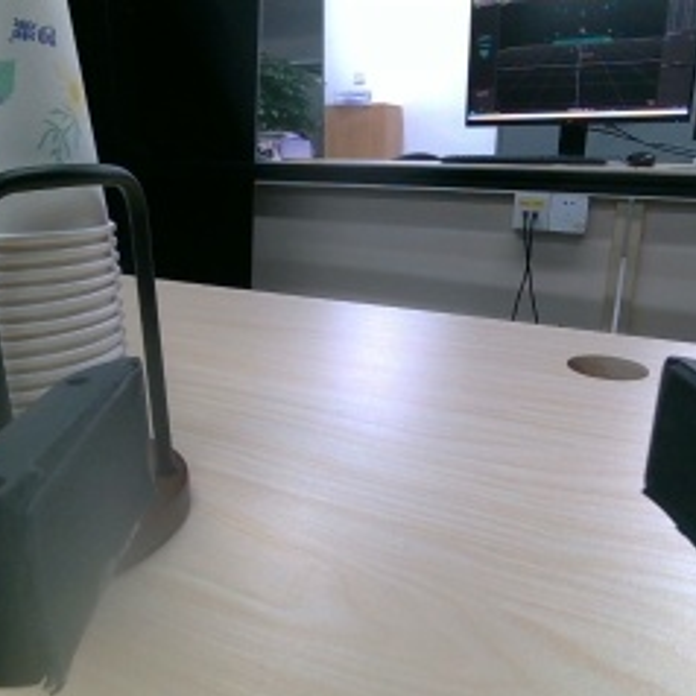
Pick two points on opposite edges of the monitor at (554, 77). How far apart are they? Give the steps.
True size ≈ 56.1 cm
Edges: (469, 77), (694, 77)
Size in pixels = 694 − 469 = 225 px
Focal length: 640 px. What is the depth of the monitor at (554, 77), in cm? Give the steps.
Distance = focal length × true size ÷ size in pixels = 640 × 56.1 ÷ 225 = 159.6 cm
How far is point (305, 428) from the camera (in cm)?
31.8
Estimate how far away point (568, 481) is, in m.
0.27
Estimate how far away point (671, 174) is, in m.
1.31
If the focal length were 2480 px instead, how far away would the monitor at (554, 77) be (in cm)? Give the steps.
Distance = focal length × true size ÷ size in pixels = 2480 × 56.1 ÷ 225 = 618.3 cm
